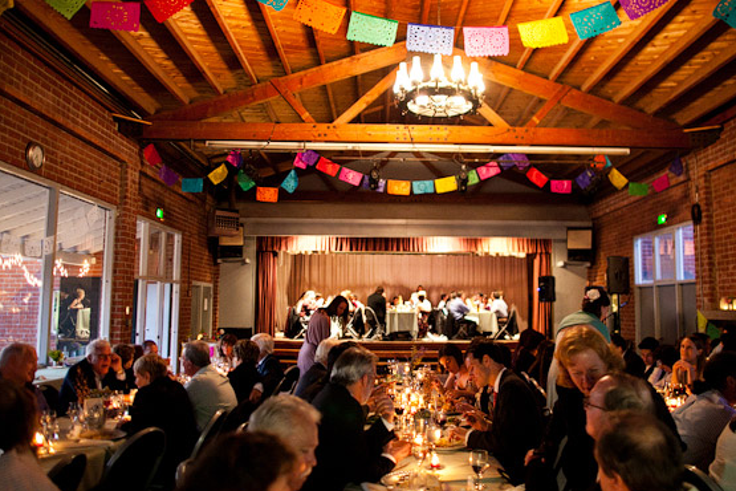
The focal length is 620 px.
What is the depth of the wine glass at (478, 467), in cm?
250.6
